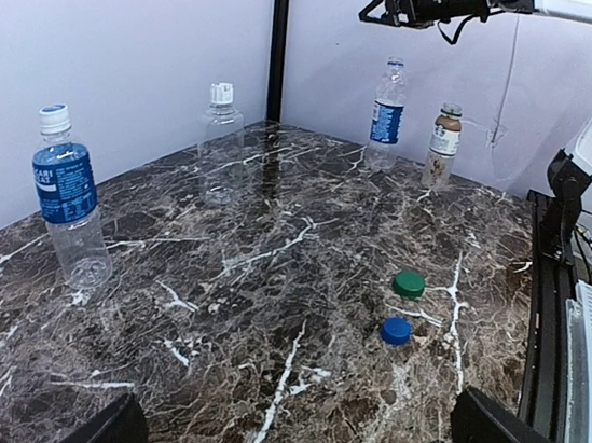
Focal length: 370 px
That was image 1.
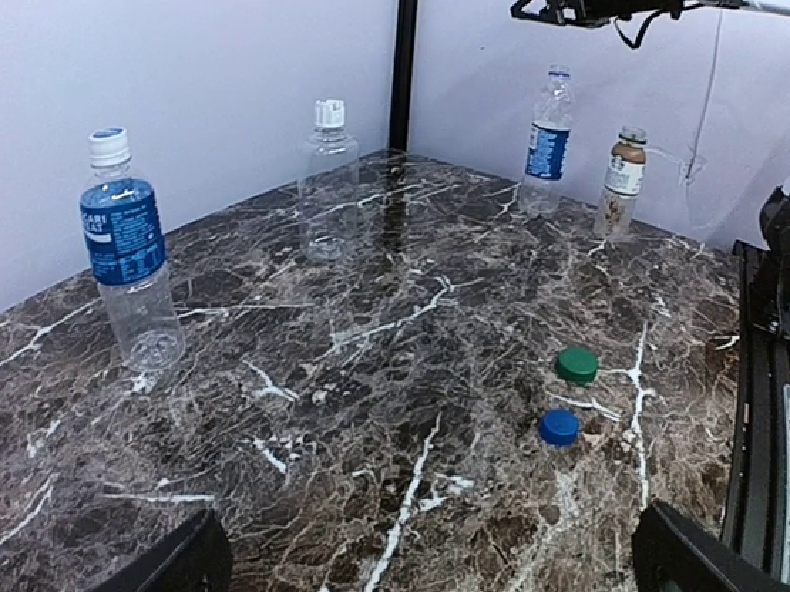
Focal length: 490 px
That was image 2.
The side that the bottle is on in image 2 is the left.
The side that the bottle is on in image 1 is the left.
